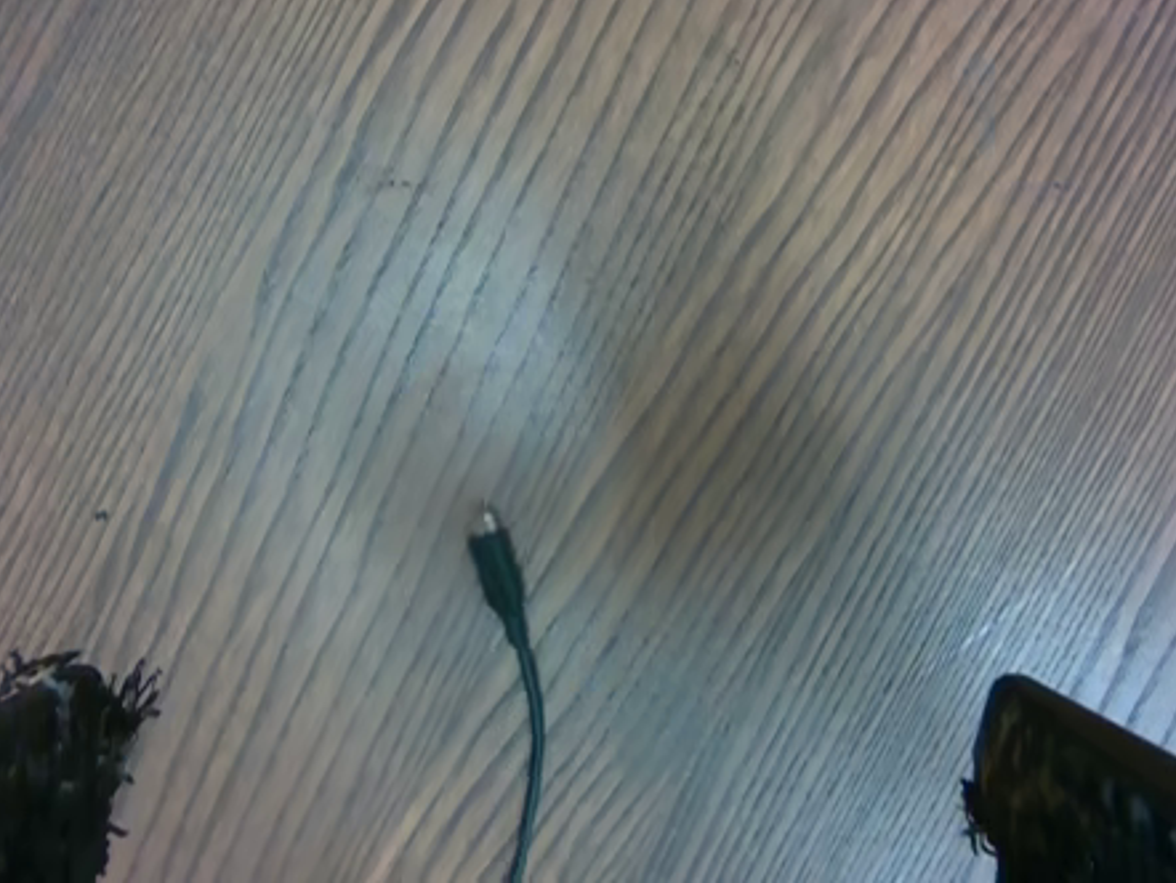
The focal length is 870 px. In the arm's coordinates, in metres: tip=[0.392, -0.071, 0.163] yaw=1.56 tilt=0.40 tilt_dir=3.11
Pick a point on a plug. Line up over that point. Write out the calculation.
Plug: at (493, 557)
Where the gripper would land: (559, 496)
Error right in the image ≈ -0.020 m
Error up in the image ≈ -0.019 m
Image right, in the arm's axes = (cos(yaw), sin(yaw)) = (cos(1.56), sin(1.56)) = (0.011, 1.000)
Image up, in the arm's axes = (-sin(yaw), cos(yaw)) = (-1.000, 0.011)
Move = error right · image right + error up · image up = -0.020 · (0.011, 1.000) + (-0.019) · (-1.000, 0.011) = (0.019, -0.020) m
New position = tip + move = (0.392, -0.071) + (0.019, -0.020) = (0.411, -0.091) m
Length of the move = √(0.019² + (-0.020)²) = 0.028 m
Already lined up (within 0.02 m)? 0.028 ≥ 0.02, so no
